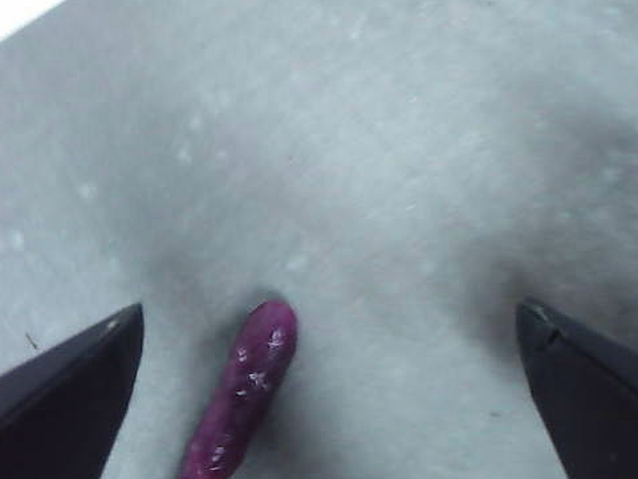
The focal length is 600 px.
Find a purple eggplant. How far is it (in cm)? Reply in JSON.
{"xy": [265, 342], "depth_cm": 38.9}
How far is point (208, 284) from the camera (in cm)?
44.7
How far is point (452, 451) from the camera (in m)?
0.384
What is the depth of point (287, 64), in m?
0.523
